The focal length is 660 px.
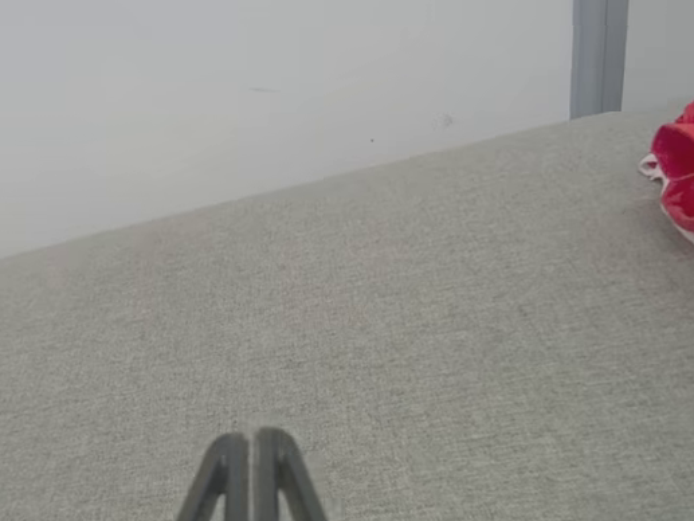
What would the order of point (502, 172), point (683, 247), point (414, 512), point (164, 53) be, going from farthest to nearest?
point (164, 53), point (502, 172), point (683, 247), point (414, 512)

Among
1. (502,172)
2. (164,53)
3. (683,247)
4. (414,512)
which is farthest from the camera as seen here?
(164,53)

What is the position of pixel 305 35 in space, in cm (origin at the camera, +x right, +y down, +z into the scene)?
(-3.7, -18.6, 57.5)

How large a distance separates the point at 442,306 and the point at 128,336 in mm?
143

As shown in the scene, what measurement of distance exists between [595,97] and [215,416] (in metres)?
0.520

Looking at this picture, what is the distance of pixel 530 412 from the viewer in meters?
0.228

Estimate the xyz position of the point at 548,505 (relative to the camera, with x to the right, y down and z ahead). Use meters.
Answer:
(0.058, 0.072, 0.198)

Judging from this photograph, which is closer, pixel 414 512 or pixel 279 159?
pixel 414 512

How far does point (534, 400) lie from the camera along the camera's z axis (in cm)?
23.2

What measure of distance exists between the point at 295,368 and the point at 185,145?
389 millimetres

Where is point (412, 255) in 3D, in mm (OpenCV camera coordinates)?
(30, -1, 321)

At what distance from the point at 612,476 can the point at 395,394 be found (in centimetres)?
7.3

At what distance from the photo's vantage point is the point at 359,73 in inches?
23.51

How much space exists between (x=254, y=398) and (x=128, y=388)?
0.192 feet

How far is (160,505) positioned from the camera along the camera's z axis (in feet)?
0.698

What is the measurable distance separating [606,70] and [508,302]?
43.4cm

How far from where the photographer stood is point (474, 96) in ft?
2.054

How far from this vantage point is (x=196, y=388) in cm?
26.0

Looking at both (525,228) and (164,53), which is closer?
(525,228)

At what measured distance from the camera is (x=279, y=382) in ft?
0.841

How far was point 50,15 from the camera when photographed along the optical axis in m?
0.527

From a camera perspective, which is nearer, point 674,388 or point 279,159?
point 674,388

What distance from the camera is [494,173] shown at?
39.0cm
